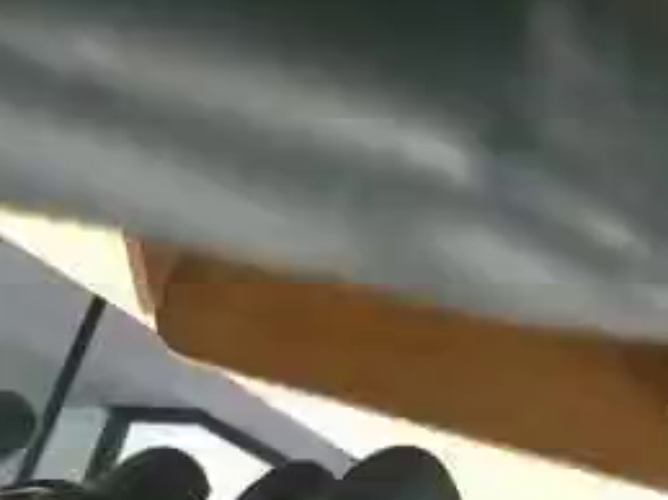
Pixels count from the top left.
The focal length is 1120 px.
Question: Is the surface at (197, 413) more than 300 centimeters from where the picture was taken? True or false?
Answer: true

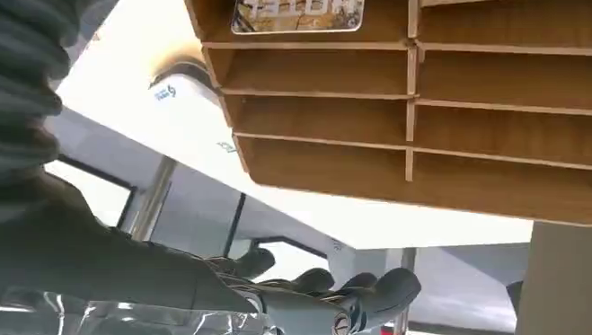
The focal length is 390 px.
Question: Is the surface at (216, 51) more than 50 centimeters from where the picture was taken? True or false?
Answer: false

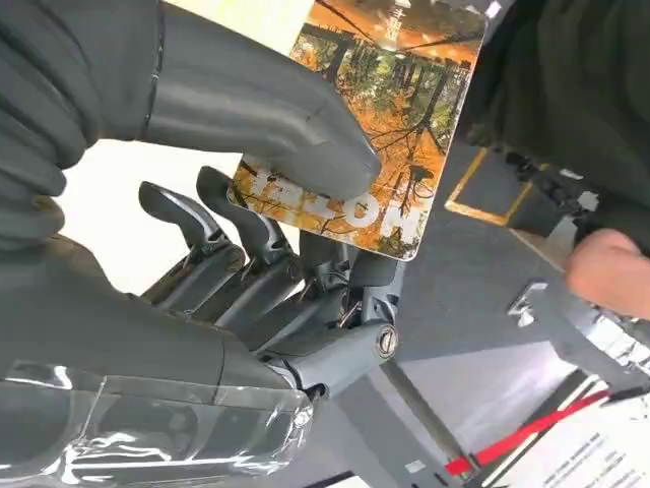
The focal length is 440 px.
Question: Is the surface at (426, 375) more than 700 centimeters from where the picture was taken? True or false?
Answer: false

